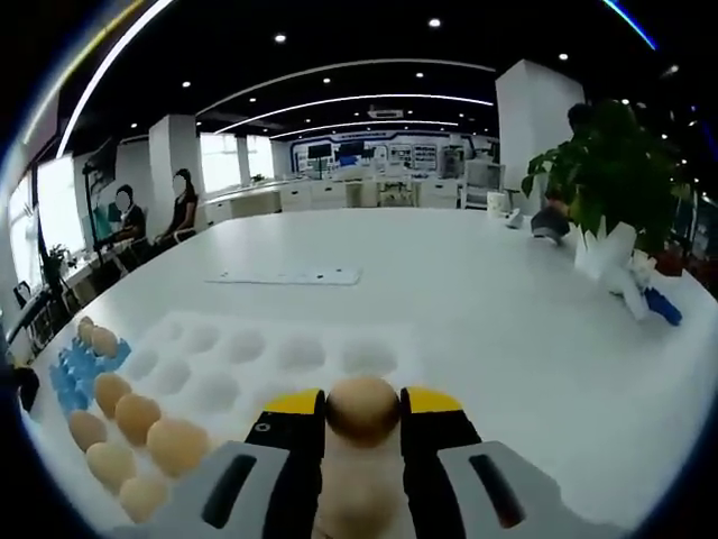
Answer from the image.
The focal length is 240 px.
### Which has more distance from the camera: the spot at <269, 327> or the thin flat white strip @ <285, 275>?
the thin flat white strip @ <285, 275>

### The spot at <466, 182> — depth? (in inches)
91.2 in

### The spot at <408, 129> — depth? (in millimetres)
5413 mm

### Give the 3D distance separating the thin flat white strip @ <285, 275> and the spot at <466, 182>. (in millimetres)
2555 mm

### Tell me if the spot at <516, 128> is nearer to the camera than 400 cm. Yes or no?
yes

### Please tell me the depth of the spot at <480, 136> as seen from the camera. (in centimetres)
516.0 cm

